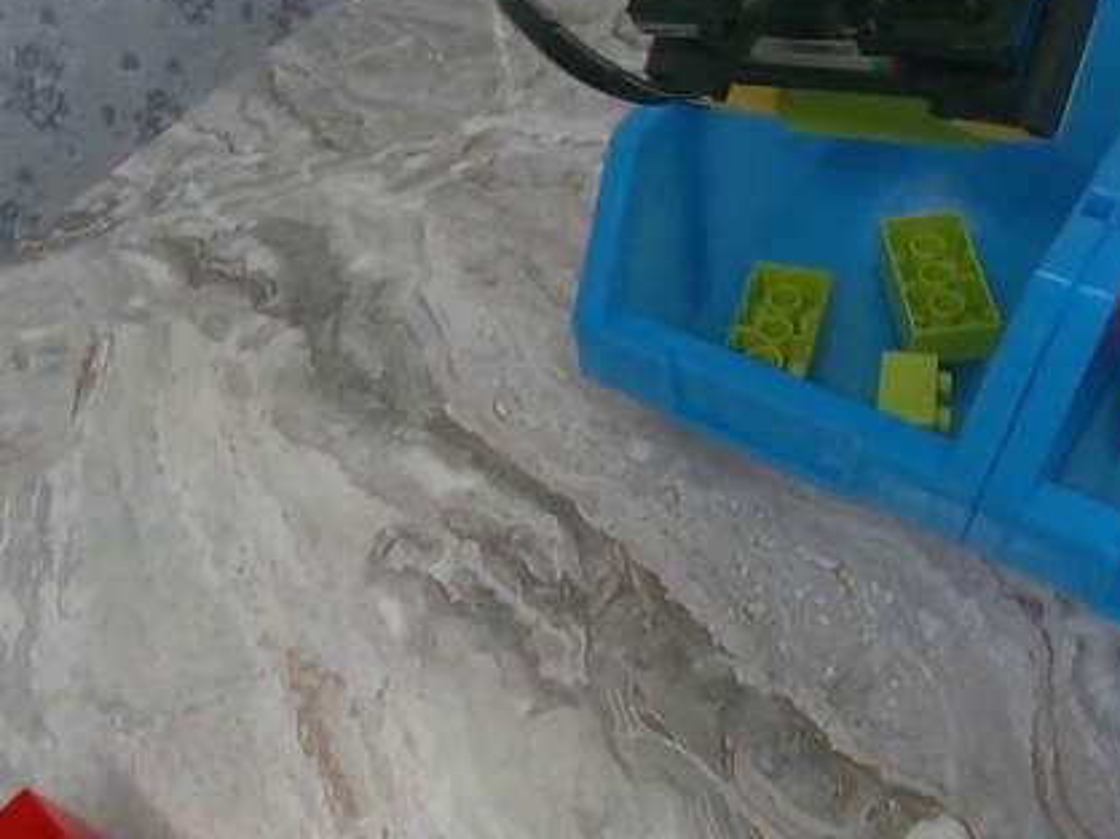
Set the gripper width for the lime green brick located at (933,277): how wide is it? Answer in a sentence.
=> I'd put it at 3.6 centimeters.
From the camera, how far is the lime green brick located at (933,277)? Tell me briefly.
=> 40.8 centimeters, roughly.
